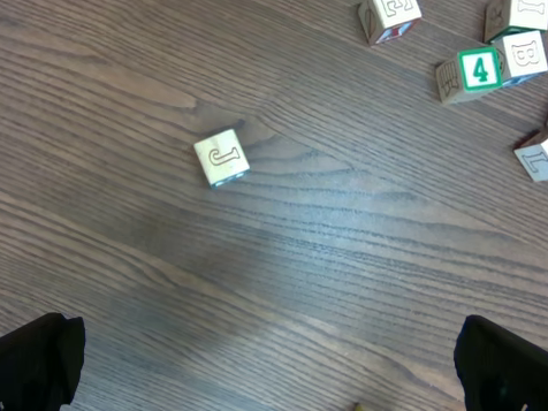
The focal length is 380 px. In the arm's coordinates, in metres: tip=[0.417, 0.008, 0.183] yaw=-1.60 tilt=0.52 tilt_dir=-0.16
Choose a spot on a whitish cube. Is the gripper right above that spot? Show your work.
Whitish cube: at (516, 14)
Going straight down, the gripper lands at: (236, 264)
Gap right in the image ≈ 0.203 m
Gap up in the image ≈ 0.185 m
Image right, in the arm's axes = (cos(yaw), sin(yaw)) = (cos(-1.60), sin(-1.60)) = (-0.029, -1.000)
Image up, in the arm's axes = (-sin(yaw), cos(yaw)) = (1.000, -0.029)
Move = gap right · image right + gap up · image up = 0.203 · (-0.029, -1.000) + 0.185 · (1.000, -0.029) = (0.179, -0.208) m
Target = tip + move = (0.417, 0.008) + (0.179, -0.208) = (0.596, -0.200) m
Distance to move = √(0.179² + (-0.208)²) = 0.274 m
Lined up (within 0.02 m)? 0.274 ≥ 0.02, so no
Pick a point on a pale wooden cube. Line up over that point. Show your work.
Pale wooden cube: at (220, 152)
Going straight down, the gripper lands at: (236, 264)
Gap right in the image ≈ -0.012 m
Gap up in the image ≈ 0.080 m
Image right, in the arm's axes = (cos(yaw), sin(yaw)) = (cos(-1.60), sin(-1.60)) = (-0.029, -1.000)
Image up, in the arm's axes = (-sin(yaw), cos(yaw)) = (1.000, -0.029)
Move = gap right · image right + gap up · image up = -0.012 · (-0.029, -1.000) + 0.080 · (1.000, -0.029) = (0.080, 0.010) m
Target = tip + move = (0.417, 0.008) + (0.080, 0.010) = (0.497, 0.018) m
Distance to move = √(0.080² + 0.010²) = 0.081 m
Lined up already (within 0.02 m)? 0.081 ≥ 0.02, so no
